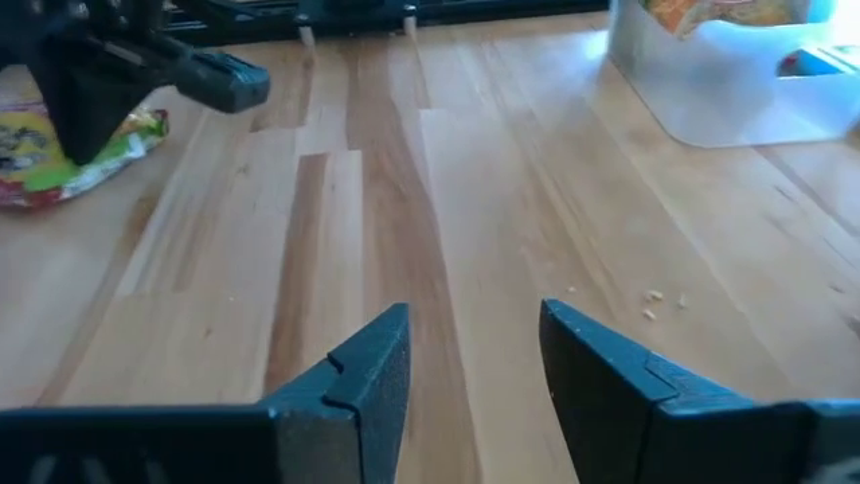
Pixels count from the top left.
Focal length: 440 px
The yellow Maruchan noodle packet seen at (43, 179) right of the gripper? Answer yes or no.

no

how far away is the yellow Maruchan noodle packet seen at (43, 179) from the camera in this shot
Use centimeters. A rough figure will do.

From the look of it, the yellow Maruchan noodle packet seen at (43, 179) is 27cm from the camera.

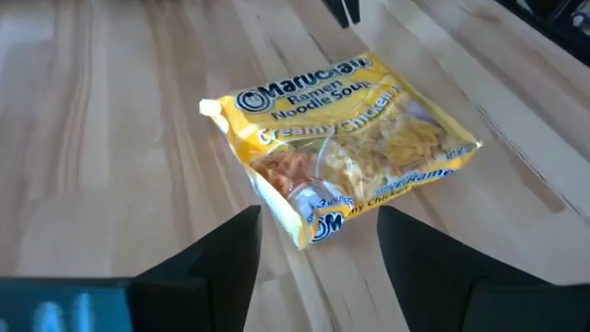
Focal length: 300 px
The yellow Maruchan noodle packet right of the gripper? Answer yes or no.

yes

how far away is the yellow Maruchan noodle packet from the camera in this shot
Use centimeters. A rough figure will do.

From the look of it, the yellow Maruchan noodle packet is 16cm from the camera.

